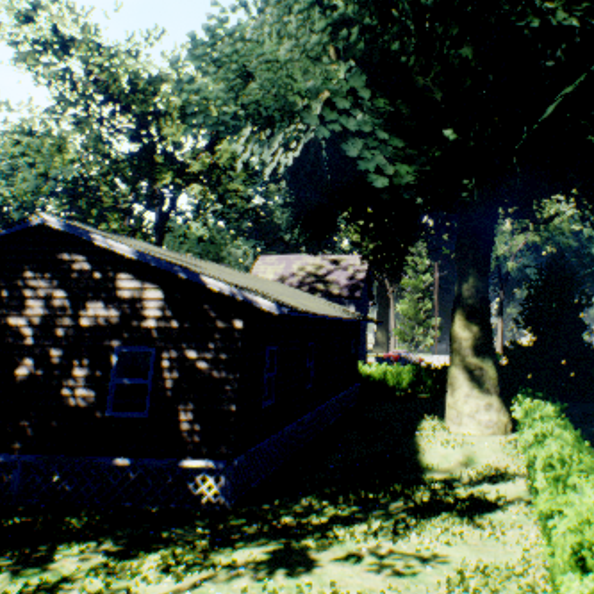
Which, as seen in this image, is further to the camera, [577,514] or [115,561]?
[115,561]

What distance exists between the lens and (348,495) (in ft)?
50.5

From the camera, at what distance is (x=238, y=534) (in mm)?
12998

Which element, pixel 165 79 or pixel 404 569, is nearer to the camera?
pixel 404 569

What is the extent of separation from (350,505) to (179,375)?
5092 mm

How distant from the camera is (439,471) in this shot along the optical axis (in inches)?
692

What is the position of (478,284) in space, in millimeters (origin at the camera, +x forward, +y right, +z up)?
(21625, 7116, 535)

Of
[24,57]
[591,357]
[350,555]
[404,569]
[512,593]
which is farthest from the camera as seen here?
[591,357]

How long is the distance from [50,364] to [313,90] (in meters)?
10.8

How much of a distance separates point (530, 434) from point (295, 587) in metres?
6.62

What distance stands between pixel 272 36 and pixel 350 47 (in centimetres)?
337

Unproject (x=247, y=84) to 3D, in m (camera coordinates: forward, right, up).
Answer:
(19.32, -1.69, 7.39)

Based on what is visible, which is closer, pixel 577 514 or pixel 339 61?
pixel 577 514

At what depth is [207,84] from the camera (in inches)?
819

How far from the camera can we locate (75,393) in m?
15.5

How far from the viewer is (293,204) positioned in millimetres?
26701

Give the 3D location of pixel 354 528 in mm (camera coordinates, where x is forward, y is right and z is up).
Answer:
(12723, 1306, -4576)

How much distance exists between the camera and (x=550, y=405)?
18016mm

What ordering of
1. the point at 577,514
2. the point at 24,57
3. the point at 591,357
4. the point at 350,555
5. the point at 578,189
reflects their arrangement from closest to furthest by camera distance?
the point at 577,514, the point at 350,555, the point at 578,189, the point at 24,57, the point at 591,357

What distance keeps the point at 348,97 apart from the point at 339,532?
41.9 ft

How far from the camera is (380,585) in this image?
33.5 feet

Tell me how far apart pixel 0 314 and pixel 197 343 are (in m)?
5.14

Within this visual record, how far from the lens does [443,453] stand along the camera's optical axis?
62.1 ft
